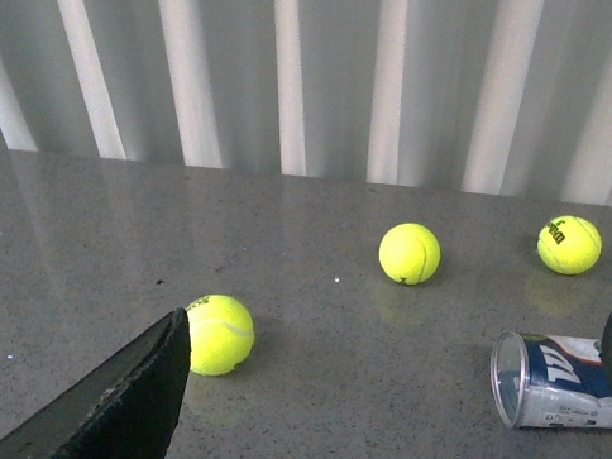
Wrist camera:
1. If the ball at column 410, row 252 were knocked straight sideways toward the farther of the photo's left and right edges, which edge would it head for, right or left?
left
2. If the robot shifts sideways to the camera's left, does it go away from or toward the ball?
away from
